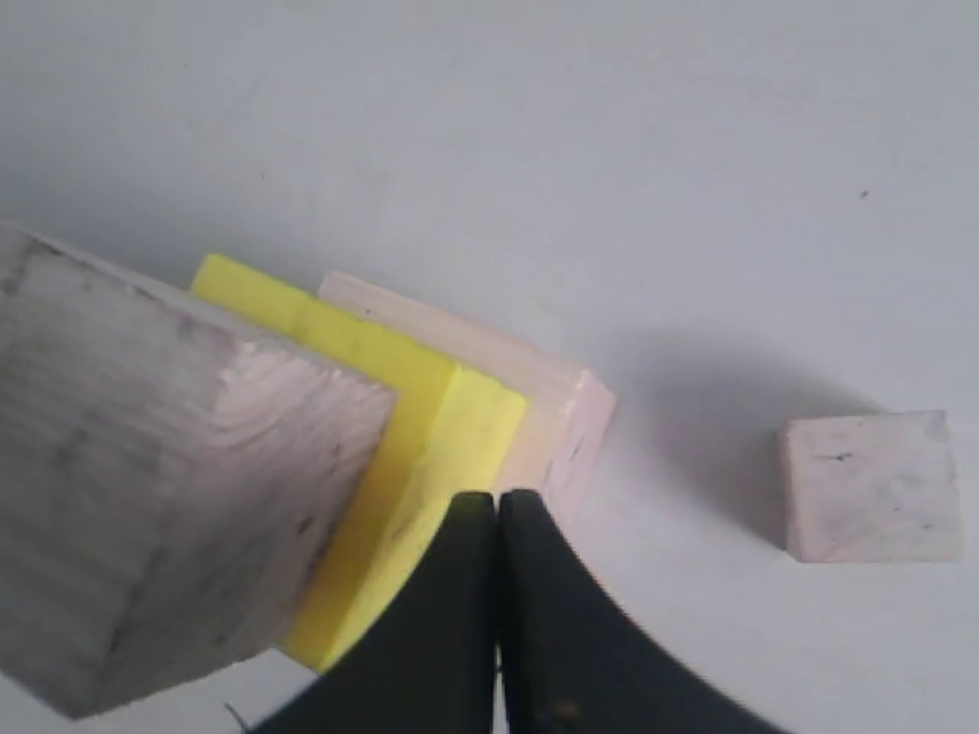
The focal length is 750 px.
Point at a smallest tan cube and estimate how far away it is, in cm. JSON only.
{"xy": [872, 490], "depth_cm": 20.1}
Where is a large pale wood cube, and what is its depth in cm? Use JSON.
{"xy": [185, 451], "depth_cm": 8.6}
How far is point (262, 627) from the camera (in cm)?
11.6
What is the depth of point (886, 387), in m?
0.240
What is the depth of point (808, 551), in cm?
20.3
